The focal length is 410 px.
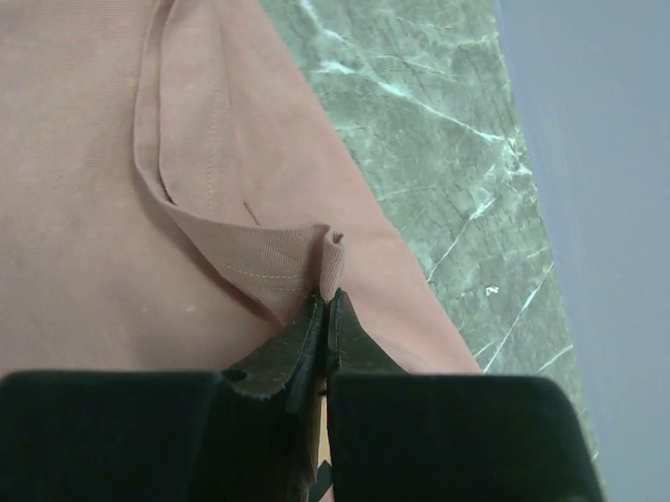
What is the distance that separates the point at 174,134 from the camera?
148 mm

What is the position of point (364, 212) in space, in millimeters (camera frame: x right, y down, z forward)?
(11, -19, 213)

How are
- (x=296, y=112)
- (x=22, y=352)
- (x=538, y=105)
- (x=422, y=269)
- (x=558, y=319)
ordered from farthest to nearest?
(x=558, y=319)
(x=538, y=105)
(x=422, y=269)
(x=296, y=112)
(x=22, y=352)

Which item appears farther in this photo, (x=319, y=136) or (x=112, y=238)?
(x=319, y=136)

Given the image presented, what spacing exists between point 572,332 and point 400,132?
276 mm

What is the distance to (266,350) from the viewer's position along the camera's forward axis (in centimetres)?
8.9

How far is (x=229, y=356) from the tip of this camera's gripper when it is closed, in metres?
0.052

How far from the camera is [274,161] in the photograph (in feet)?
0.590

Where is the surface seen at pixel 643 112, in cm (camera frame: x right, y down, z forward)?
(19.3, -8.8, 26.2)

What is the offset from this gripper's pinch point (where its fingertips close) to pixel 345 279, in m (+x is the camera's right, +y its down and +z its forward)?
(0.007, -0.003, 0.056)

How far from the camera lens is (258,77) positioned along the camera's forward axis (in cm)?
17.3

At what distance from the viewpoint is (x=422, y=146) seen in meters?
0.248

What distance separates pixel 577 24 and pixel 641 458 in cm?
41.3

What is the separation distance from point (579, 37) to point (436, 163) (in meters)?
0.128

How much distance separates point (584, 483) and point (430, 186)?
0.236 metres

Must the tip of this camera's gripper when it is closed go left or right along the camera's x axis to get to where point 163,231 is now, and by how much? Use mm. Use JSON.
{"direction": "left", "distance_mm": 61}

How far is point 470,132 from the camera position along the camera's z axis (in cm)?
27.7

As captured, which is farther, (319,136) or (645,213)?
(645,213)

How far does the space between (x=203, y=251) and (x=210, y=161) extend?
0.115ft

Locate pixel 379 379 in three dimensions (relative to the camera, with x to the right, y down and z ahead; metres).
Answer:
(0.003, 0.011, 0.034)

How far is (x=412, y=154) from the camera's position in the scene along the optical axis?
0.244 meters

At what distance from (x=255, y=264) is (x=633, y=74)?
0.869 feet

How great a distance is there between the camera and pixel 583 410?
410mm

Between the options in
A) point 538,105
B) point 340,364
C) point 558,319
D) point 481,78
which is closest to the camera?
point 340,364

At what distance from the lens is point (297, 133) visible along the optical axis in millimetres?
187

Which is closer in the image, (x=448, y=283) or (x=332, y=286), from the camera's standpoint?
(x=332, y=286)

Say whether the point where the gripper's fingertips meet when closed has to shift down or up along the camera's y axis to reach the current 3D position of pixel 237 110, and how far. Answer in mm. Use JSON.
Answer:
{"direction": "up", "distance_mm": 75}
